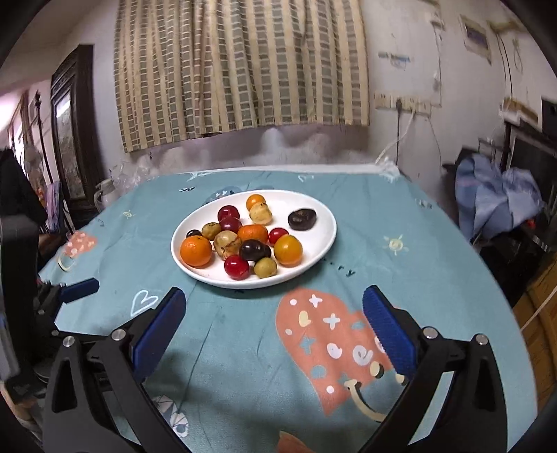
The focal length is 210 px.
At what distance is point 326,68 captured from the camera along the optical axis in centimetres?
70.2

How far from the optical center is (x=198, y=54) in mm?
713

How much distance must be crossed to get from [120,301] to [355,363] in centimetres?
31.1

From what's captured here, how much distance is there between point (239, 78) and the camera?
799mm

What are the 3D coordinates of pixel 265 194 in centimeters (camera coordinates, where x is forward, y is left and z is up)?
(42.9, 2.1, 6.6)

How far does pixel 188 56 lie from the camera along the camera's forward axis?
72.4cm

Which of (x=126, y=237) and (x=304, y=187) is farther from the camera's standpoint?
(x=304, y=187)

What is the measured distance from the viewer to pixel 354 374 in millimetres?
148

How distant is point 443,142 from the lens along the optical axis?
33.92 inches

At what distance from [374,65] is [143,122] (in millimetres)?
1306

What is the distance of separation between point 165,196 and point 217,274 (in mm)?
380

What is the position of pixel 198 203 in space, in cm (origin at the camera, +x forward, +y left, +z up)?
(48.3, 18.3, 5.7)

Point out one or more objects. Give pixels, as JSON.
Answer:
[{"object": "white plate", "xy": [323, 240]}, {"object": "dark cabinet", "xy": [72, 147]}]

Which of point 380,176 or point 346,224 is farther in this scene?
point 380,176

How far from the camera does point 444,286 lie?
203mm

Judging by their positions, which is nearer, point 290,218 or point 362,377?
point 362,377

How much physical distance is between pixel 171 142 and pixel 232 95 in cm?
51.0

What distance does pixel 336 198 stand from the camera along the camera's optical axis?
1.429 ft
